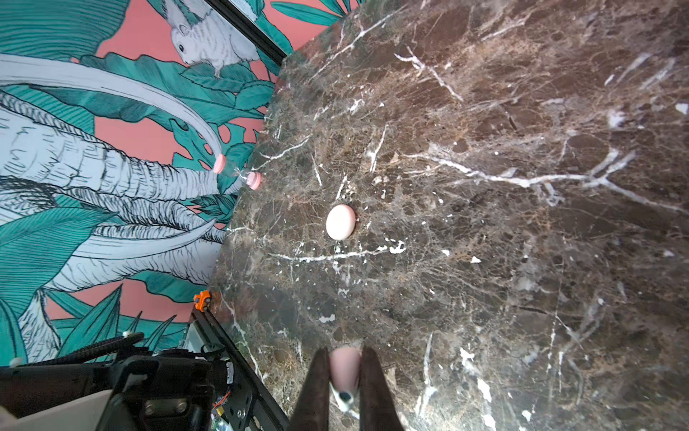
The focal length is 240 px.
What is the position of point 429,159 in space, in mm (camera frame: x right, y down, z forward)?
(106, -72, 292)

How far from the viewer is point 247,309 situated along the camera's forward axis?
19.07 inches

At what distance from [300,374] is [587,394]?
301 millimetres

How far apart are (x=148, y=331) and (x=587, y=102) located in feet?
2.926

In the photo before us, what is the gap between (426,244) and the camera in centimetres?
26.5

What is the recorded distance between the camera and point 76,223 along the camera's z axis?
51.2 cm

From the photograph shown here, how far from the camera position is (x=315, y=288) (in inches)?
14.44

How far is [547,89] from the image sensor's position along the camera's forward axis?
8.85 inches

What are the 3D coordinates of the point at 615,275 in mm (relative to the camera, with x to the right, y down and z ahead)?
(188, 33, 165)

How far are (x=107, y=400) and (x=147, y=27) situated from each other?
0.725 meters

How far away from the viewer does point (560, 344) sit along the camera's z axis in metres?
0.174

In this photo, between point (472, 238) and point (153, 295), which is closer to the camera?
point (472, 238)

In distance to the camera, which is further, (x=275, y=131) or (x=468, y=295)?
(x=275, y=131)

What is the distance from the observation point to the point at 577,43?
21.8 cm

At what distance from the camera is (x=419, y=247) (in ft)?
0.885

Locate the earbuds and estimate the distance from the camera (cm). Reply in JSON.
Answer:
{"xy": [345, 367], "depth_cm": 8.8}

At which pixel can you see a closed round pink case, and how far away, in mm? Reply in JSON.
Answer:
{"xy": [340, 222], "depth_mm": 341}

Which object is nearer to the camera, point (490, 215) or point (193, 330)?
point (490, 215)

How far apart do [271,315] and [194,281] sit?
38.7 centimetres
